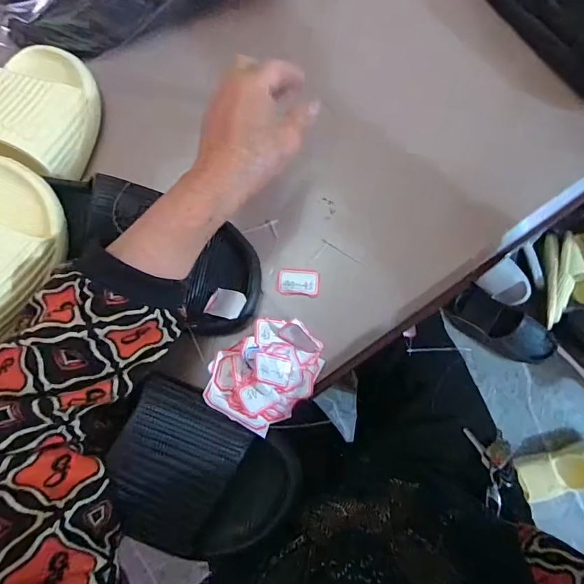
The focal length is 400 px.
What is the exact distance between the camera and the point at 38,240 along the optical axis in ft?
1.011

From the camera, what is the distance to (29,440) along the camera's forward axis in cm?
25.1

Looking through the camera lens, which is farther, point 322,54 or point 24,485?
point 322,54

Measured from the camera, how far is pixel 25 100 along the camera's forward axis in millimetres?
366

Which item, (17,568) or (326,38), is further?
(326,38)

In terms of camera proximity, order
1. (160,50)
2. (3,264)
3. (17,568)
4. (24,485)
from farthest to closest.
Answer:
(160,50)
(3,264)
(24,485)
(17,568)

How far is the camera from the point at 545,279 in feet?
3.707

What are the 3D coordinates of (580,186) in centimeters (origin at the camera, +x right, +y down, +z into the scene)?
(28.1, -10.3, 38.6)

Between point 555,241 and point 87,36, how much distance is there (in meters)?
1.216

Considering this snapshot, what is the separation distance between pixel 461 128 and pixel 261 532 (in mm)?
431

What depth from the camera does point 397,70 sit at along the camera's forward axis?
1.445ft

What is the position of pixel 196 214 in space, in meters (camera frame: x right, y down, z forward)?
(-0.064, -0.052, 0.274)

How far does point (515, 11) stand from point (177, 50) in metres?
0.355

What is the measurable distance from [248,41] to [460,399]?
21.29 inches

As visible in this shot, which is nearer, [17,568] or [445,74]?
[17,568]

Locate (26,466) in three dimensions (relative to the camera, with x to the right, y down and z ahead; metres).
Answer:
(-0.157, 0.103, 0.245)

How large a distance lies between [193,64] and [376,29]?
20.4 centimetres

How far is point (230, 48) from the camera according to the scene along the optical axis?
0.420 m

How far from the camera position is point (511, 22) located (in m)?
0.420

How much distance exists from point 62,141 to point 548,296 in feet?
3.966

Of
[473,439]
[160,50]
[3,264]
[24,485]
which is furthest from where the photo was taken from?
[473,439]

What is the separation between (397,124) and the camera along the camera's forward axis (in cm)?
45.1

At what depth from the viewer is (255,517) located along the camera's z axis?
1.015 feet
